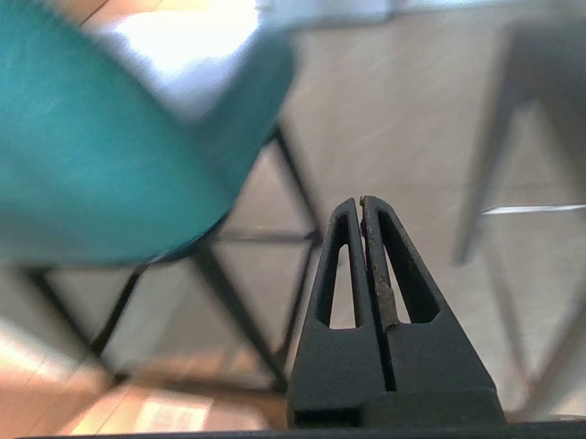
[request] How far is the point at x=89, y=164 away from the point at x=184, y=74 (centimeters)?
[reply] 23.7 cm
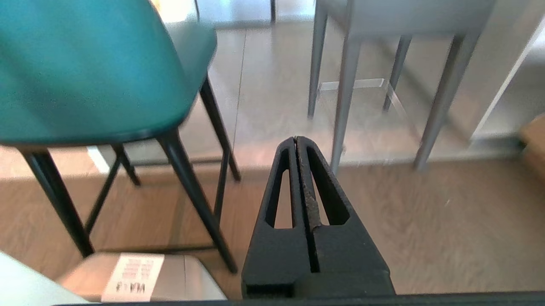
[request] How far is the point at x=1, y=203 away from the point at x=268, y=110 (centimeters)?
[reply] 116.1 cm
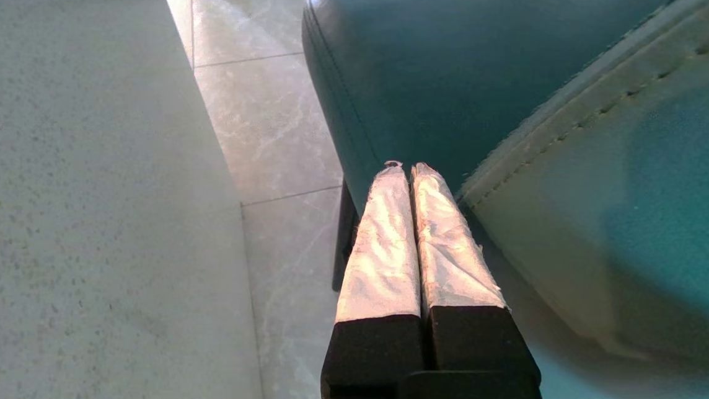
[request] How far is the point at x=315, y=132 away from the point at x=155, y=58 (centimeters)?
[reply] 69.8 cm
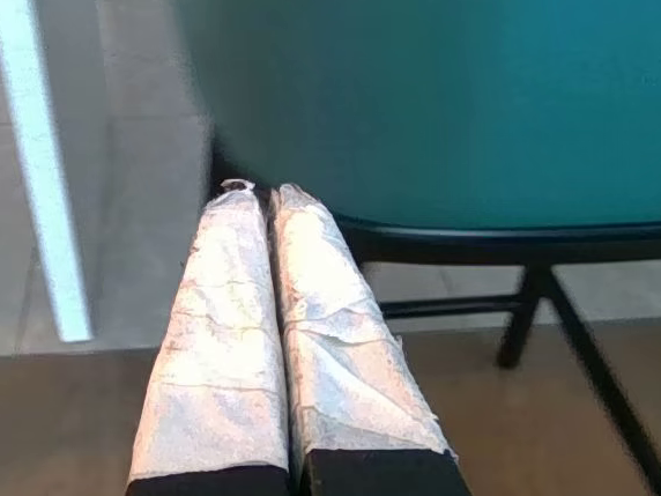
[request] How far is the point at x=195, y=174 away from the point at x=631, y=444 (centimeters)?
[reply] 81.8 cm
